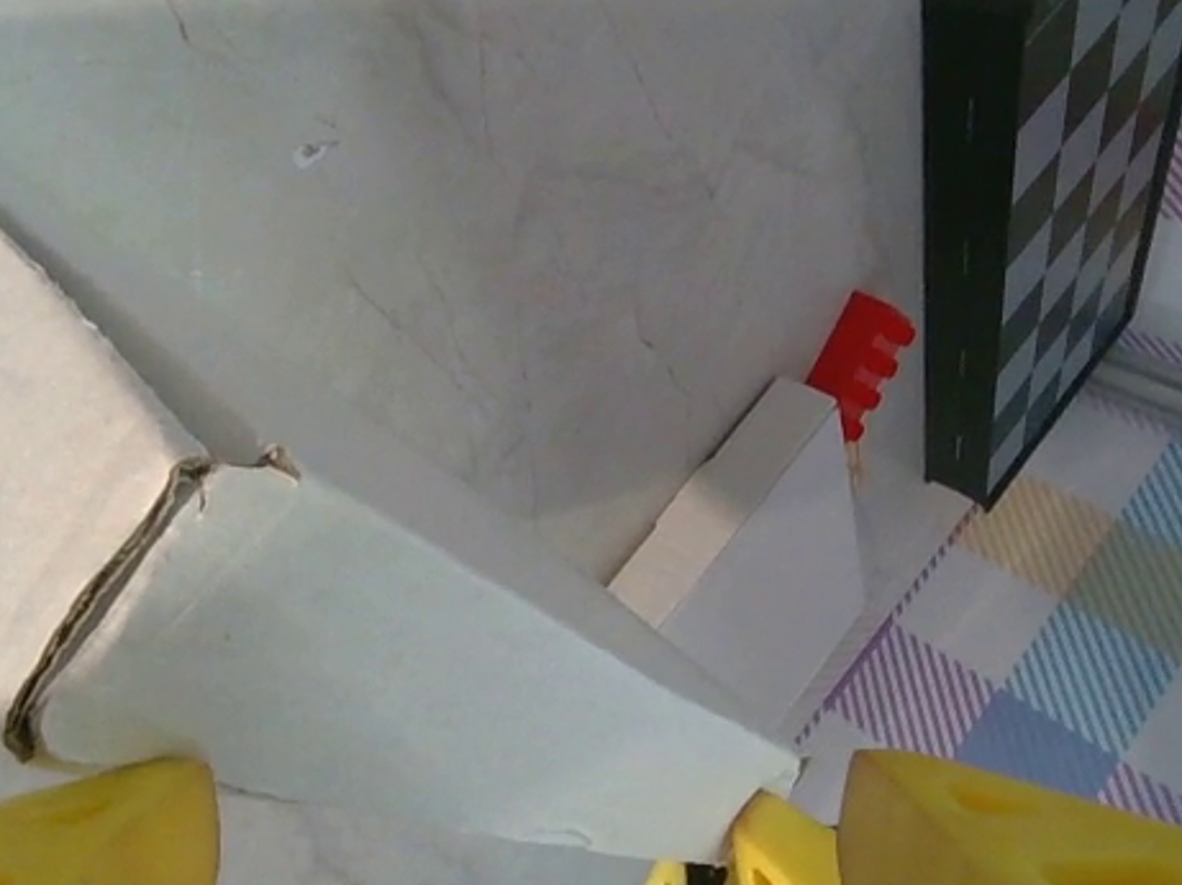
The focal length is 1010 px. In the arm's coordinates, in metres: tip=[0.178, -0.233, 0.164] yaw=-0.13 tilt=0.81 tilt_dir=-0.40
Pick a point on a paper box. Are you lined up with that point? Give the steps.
Paper box: at (349, 655)
Spot straight below the gripper: (373, 677)
Offset right in the image ≈ -0.003 m
Offset up in the image ≈ 0.005 m
Image right, in the arm's axes = (cos(yaw), sin(yaw)) = (cos(-0.13), sin(-0.13)) = (0.992, -0.130)
Image up, in the arm's axes = (-sin(yaw), cos(yaw)) = (0.130, 0.992)
Move = offset right × image right + offset up × image up = -0.003 × (0.992, -0.130) + 0.005 × (0.130, 0.992) = (-0.002, 0.005) m
New position = tip + move = (0.178, -0.233) + (-0.002, 0.005) = (0.176, -0.228) m
Distance to move = √((-0.002)² + 0.005²) = 0.005 m
Lined up (within 0.02 m)? 0.005 < 0.02, so yes
